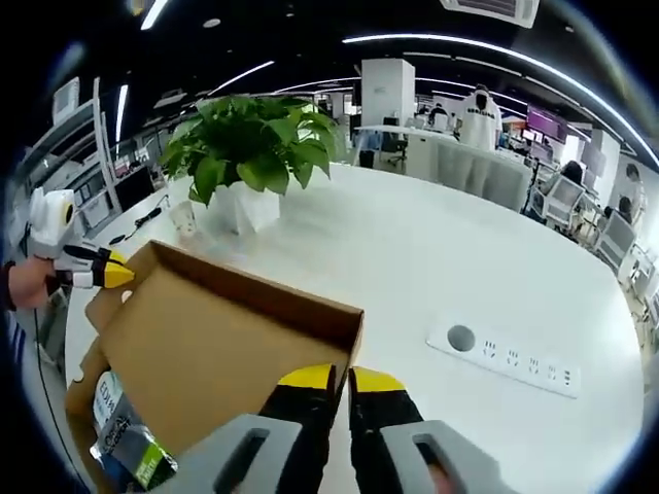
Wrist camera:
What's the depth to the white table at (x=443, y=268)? 13.7 inches
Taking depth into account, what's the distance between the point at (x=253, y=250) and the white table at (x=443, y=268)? 13.9 inches
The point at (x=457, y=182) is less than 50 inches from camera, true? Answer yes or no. yes
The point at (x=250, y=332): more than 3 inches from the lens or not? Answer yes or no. yes
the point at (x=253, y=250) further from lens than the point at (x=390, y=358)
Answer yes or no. yes
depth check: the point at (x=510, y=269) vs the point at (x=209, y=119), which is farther the point at (x=510, y=269)
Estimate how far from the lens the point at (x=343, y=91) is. 175.4 inches
